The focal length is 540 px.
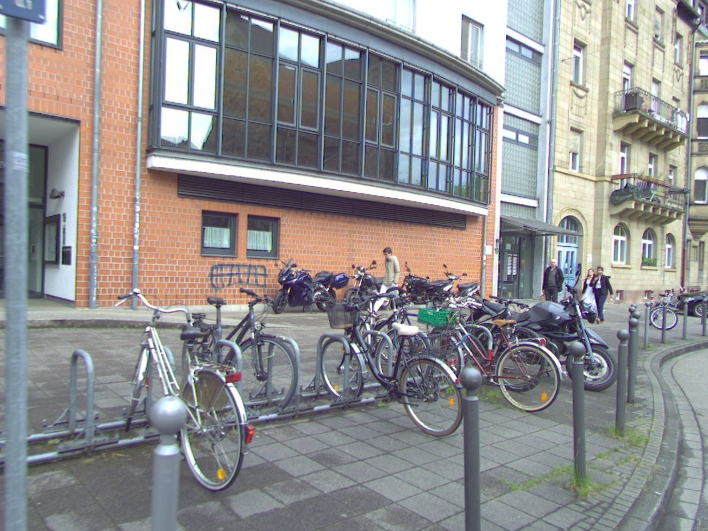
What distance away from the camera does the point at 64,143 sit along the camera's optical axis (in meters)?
11.1

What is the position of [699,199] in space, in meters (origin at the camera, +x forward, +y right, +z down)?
(33.98, 19.79, -3.67)

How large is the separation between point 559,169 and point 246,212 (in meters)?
15.3

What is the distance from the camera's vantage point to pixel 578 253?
25.2m

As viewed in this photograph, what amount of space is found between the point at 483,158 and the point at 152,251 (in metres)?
12.6

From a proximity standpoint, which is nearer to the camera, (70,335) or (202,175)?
(70,335)

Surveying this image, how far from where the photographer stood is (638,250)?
27807 mm

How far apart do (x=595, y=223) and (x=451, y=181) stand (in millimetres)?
11562

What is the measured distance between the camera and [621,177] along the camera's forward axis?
2620 centimetres

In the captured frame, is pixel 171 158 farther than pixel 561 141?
No

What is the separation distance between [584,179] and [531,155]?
12.1 feet

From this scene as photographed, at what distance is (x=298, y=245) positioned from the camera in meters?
14.1

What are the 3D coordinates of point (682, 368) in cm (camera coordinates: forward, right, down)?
(1007, 561, 172)

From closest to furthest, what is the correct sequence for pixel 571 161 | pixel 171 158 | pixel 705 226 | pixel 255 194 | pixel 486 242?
1. pixel 171 158
2. pixel 255 194
3. pixel 486 242
4. pixel 571 161
5. pixel 705 226

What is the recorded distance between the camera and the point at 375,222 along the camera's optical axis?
52.7 feet

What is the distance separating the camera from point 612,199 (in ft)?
84.6

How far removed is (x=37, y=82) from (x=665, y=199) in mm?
33202

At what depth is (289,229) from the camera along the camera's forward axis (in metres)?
13.9

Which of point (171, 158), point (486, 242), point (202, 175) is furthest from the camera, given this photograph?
point (486, 242)

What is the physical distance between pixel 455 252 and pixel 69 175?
12.3 m

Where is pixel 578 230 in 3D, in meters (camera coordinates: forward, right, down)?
(25.44, 9.86, -1.48)

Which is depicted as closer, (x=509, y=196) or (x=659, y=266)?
(x=509, y=196)

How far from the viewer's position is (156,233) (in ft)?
37.3
